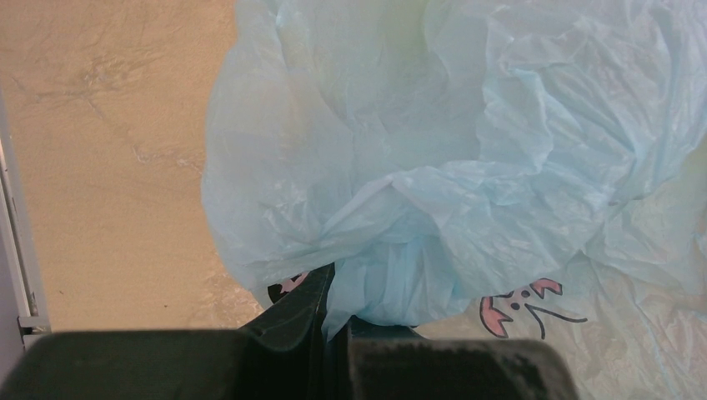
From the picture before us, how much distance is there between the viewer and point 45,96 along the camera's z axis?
0.921 ft

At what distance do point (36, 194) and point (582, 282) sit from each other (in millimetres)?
447

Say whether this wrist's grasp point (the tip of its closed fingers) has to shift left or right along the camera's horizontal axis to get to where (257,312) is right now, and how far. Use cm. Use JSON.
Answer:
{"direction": "left", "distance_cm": 7.7}

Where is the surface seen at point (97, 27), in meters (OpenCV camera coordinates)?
(-0.199, -0.133, 0.269)

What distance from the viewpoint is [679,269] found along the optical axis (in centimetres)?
26.5

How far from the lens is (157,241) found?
29.4 centimetres

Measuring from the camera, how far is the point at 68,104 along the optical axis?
0.280 m

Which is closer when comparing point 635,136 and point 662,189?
point 635,136

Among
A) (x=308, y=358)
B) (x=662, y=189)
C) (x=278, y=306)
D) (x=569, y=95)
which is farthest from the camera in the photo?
(x=662, y=189)

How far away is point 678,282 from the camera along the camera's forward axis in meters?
0.268

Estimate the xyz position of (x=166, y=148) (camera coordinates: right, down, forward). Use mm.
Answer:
(-152, -43, 281)

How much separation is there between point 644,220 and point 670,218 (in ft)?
0.064

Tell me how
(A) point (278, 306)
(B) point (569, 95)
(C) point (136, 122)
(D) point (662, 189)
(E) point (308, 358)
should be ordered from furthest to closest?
(C) point (136, 122), (D) point (662, 189), (B) point (569, 95), (A) point (278, 306), (E) point (308, 358)

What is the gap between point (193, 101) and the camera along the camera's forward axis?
27.4 cm

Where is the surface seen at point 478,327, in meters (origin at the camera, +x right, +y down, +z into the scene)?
(0.097, 0.102, 0.291)

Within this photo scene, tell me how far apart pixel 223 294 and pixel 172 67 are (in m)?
0.184

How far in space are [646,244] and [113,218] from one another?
1.366 feet

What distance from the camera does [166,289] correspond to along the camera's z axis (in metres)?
0.301

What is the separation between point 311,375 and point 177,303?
0.282m

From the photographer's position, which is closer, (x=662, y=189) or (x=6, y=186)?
(x=662, y=189)

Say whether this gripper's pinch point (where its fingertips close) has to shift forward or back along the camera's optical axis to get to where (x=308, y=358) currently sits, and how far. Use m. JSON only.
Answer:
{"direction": "back", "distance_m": 0.085}

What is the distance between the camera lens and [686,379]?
27.8 centimetres

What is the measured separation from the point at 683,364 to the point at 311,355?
0.351 m

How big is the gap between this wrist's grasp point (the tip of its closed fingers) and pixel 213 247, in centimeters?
18.2

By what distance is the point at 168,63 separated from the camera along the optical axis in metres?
0.270

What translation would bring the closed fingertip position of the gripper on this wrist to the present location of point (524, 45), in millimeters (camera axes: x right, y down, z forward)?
(109, -121, 69)
